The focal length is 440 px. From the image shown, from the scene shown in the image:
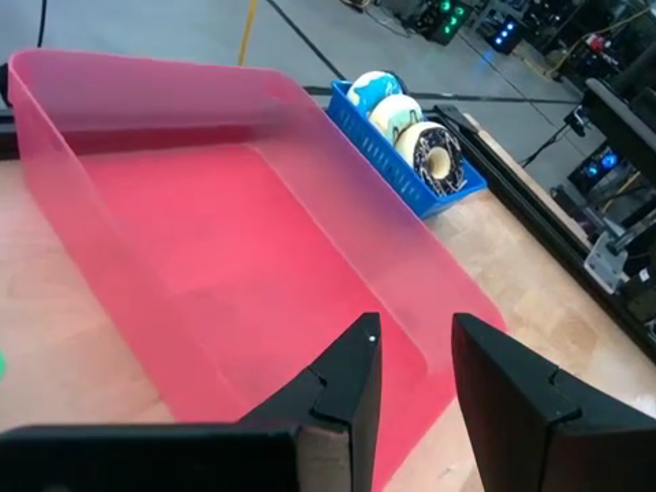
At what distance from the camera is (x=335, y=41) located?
310.3 cm

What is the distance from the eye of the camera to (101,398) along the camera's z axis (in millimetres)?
205

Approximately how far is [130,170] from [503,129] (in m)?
3.91

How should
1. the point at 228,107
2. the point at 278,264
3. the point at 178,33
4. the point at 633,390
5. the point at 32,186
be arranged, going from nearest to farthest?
1. the point at 32,186
2. the point at 278,264
3. the point at 228,107
4. the point at 633,390
5. the point at 178,33

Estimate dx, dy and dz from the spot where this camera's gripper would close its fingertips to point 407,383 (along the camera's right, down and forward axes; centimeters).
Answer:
(3.3, 7.2, 18.6)

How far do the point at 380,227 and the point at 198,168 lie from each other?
13.7cm

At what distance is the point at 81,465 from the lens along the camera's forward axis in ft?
0.13

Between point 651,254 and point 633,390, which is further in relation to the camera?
point 651,254

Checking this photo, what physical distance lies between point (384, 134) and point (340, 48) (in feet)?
9.77

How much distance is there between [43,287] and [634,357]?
1.880 feet

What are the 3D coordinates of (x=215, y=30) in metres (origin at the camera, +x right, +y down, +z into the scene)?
(-0.569, -1.103, 2.343)

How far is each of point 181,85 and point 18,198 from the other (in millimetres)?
111

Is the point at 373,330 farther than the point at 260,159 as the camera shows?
No

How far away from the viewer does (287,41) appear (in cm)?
270.4

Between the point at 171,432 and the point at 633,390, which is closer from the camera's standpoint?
the point at 171,432

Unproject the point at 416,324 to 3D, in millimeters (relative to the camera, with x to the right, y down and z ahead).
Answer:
(65, 58, 320)

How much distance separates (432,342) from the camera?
0.31m

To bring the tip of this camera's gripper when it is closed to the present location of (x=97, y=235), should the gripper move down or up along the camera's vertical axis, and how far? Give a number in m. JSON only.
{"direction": "up", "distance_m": 0.025}

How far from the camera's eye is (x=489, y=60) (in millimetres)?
4992

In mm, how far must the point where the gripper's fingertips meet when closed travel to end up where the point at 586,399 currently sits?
50

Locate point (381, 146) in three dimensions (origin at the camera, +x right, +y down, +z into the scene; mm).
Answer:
(48, -87, 386)

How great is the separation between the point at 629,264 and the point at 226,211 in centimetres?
59.2

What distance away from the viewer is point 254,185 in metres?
0.35

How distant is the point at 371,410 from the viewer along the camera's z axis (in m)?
0.08

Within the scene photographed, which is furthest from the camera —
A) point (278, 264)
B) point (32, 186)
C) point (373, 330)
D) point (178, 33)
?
point (178, 33)

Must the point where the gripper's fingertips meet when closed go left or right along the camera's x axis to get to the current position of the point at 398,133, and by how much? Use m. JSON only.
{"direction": "right", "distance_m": 0.044}

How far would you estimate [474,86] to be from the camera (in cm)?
422.0
